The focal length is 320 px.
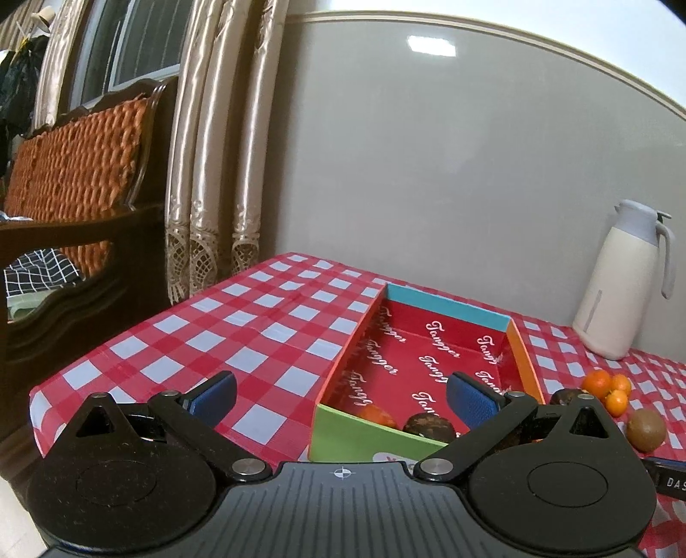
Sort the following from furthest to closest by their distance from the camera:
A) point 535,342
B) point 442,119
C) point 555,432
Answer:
point 442,119, point 535,342, point 555,432

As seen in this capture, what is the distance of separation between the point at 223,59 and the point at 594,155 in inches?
28.63

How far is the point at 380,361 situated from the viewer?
33.2 cm

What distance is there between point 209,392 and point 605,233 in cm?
68.0

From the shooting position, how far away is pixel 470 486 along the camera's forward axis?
0.172ft

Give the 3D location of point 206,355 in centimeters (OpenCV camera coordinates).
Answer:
(-13.4, 5.8, 29.4)

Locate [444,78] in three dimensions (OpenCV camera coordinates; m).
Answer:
(0.194, -0.412, 0.482)

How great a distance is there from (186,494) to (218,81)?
646 mm

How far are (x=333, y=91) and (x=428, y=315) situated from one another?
49.1cm

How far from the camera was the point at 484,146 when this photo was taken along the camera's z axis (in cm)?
50.3

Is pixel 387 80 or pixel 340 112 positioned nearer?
pixel 387 80

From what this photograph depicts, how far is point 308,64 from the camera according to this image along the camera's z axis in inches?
21.80

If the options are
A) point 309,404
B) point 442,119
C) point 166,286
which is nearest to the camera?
point 309,404

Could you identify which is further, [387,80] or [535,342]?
[387,80]

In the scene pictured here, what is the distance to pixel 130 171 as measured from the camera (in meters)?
0.587

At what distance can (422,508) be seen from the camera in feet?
0.158

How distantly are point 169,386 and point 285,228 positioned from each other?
509mm

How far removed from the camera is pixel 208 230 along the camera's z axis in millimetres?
581

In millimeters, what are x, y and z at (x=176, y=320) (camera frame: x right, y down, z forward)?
(-194, 28, 339)

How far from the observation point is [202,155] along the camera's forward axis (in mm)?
525

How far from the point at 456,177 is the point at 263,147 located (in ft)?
1.255

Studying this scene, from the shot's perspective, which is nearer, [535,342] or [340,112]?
[535,342]

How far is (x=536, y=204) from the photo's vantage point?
0.500 meters
